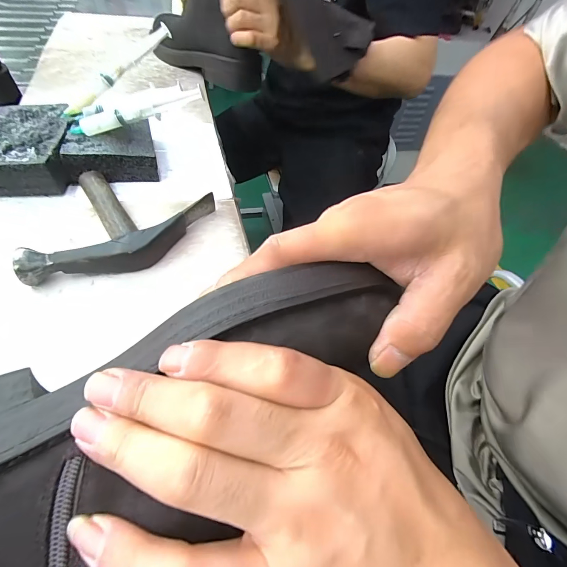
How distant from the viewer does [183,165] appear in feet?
1.519

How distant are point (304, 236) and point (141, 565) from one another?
0.434 feet

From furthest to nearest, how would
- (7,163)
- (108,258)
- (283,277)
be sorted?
1. (7,163)
2. (108,258)
3. (283,277)

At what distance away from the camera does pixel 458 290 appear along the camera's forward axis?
14.8 centimetres

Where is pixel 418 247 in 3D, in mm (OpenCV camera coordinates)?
(64, -17, 151)

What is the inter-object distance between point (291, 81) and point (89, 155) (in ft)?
1.935

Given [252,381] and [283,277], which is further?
[283,277]

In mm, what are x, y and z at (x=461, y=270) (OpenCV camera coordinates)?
(83, -6, 149)

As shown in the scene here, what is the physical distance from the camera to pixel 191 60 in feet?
1.760

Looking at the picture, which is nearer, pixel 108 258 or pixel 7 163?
pixel 108 258

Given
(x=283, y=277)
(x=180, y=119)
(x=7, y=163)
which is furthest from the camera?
(x=180, y=119)

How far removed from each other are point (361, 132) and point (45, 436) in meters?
0.804

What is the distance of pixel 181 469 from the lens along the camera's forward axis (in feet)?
0.333

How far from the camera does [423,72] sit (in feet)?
1.904

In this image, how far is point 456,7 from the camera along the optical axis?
44.48 inches

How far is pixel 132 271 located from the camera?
0.898 feet

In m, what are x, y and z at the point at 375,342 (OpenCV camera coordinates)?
(0.045, 0.029, 0.158)

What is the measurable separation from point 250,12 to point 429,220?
452mm

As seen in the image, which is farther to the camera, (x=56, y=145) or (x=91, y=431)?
(x=56, y=145)

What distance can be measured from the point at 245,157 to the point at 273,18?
0.410 metres

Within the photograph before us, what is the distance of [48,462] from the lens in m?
0.124

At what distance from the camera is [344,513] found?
4.23 inches

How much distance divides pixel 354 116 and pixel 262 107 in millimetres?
212
